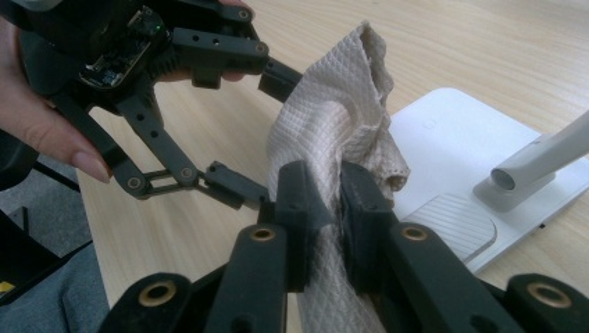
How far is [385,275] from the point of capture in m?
0.070

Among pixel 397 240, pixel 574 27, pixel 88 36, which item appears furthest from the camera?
pixel 574 27

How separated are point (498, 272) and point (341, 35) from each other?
28.3 cm

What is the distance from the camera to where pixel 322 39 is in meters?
0.351

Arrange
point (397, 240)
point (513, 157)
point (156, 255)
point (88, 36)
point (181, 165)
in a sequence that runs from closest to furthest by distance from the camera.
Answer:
point (397, 240) → point (88, 36) → point (181, 165) → point (513, 157) → point (156, 255)

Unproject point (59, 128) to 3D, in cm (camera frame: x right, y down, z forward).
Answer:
(-10.7, -1.7, 13.6)

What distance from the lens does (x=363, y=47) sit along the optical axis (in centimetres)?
9.5

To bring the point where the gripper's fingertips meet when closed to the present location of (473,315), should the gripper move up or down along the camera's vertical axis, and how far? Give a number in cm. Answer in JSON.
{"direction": "down", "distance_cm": 1.6}

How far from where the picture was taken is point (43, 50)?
134 millimetres

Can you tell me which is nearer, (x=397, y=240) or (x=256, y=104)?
(x=397, y=240)

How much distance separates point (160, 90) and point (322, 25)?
21.3 centimetres

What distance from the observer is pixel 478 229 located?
17.0 centimetres

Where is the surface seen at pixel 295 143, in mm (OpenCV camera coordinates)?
(0, -9, 114)

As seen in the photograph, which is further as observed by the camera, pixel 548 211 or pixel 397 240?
pixel 548 211

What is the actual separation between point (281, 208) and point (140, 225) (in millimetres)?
224

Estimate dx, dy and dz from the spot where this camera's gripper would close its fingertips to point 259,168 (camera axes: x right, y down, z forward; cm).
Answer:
(-3.9, -0.5, 14.9)

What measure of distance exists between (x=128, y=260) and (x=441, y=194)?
0.769ft

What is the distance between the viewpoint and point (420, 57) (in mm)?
296

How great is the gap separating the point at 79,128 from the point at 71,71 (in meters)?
0.025

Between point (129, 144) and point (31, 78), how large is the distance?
0.194m

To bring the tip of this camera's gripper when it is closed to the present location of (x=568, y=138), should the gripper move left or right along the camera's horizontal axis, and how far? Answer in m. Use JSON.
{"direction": "right", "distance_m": 0.104}

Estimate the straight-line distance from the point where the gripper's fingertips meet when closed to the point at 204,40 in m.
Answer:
0.100

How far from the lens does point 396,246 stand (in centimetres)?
6.4

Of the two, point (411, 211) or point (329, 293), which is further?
point (411, 211)

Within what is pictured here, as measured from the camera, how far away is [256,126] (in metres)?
0.291

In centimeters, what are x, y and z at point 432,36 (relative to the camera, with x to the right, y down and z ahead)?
(14.3, -13.4, 31.0)

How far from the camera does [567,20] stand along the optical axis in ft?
0.924
